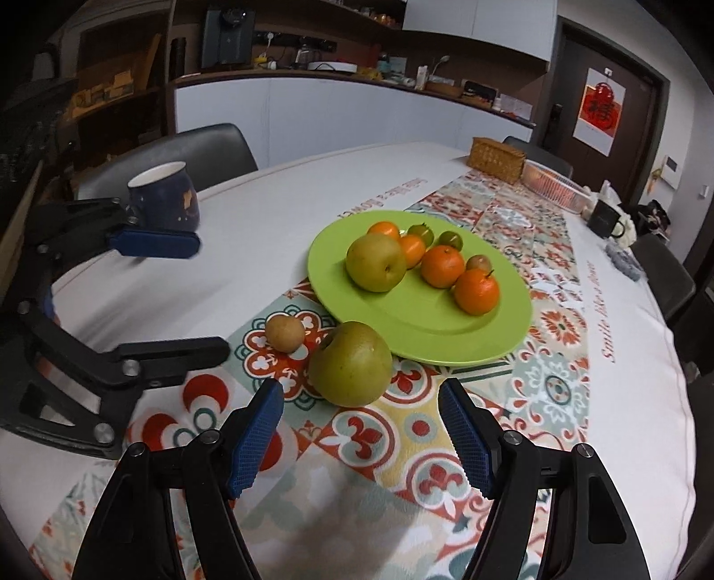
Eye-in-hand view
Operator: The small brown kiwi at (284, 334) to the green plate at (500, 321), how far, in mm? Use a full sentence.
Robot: In the real scene, the small brown kiwi at (284, 334) and the green plate at (500, 321) are separated by 176 millimetres, point to point.
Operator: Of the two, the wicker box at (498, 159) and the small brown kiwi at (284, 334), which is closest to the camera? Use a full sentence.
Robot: Comparing the wicker box at (498, 159) and the small brown kiwi at (284, 334), the smaller distance from the camera belongs to the small brown kiwi.
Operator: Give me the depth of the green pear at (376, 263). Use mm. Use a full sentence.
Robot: The z-distance from the camera to the green pear at (376, 263) is 209 millimetres.
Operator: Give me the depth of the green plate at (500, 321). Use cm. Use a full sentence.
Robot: In this image, the depth of the green plate at (500, 321) is roughly 22 centimetres.
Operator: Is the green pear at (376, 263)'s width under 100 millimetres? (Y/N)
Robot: Y.
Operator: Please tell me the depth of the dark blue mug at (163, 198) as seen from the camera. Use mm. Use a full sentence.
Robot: The dark blue mug at (163, 198) has a depth from the camera of 222 millimetres.
